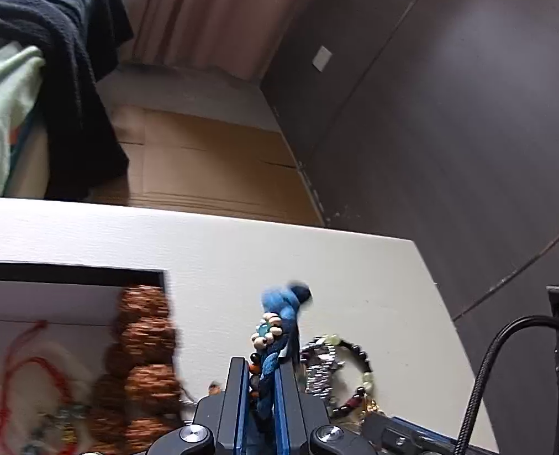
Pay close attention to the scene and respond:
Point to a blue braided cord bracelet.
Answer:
(275,338)

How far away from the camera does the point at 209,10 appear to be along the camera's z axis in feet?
3.932

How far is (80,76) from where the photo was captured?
0.521m

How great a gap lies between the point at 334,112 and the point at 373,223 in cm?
42.7

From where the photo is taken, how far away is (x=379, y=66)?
36.00 inches

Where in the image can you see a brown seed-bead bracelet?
(146, 371)

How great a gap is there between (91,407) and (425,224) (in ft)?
2.501

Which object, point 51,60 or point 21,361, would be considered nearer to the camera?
point 21,361

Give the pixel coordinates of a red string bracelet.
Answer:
(32, 382)

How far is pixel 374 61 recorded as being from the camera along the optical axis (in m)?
0.934

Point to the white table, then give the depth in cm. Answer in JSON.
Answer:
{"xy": [201, 249], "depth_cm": 23.9}

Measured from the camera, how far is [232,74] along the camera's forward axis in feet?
4.882

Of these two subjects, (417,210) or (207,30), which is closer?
(417,210)

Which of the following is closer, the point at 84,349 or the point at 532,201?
the point at 84,349

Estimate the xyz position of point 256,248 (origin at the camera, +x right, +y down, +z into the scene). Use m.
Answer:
(-0.018, 0.016, 0.263)

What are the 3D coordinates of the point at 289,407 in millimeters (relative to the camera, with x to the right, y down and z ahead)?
(3, 51, 87)

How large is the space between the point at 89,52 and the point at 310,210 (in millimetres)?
828

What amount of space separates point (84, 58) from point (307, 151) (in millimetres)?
834

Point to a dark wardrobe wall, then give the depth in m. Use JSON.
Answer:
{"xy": [505, 89], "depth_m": 0.572}

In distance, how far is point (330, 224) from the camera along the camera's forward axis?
106.1 centimetres

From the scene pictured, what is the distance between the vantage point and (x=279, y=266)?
10.26 inches

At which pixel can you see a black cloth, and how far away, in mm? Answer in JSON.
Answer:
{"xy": [63, 39], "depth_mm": 410}

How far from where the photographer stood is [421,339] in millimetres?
276
